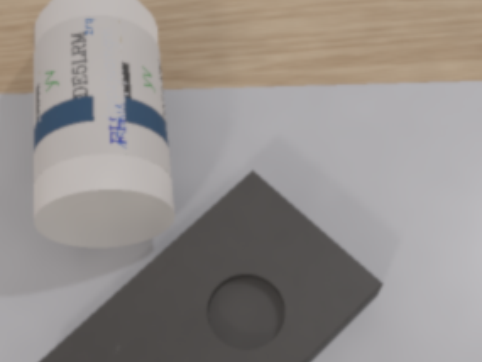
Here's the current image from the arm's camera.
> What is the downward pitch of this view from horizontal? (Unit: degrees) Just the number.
63
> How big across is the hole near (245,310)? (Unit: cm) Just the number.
3.0
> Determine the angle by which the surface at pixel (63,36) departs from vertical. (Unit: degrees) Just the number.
73
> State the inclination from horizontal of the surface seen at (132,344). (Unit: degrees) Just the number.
0
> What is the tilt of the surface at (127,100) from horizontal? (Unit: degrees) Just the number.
36
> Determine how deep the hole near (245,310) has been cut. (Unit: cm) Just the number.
0.5
